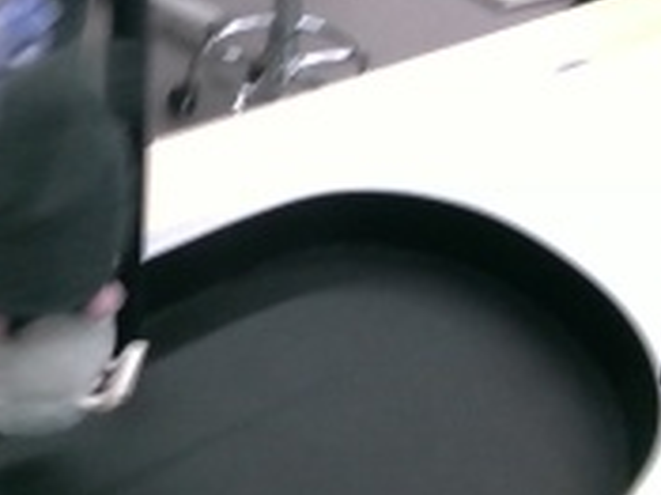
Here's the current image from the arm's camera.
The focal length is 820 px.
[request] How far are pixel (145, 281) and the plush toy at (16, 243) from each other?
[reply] ~11.7 cm.
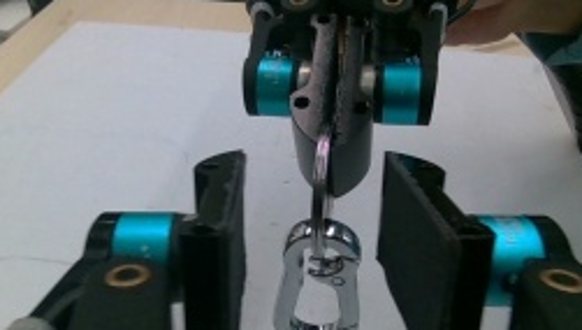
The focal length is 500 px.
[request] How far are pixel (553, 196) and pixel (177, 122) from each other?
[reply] ~29.9 cm.
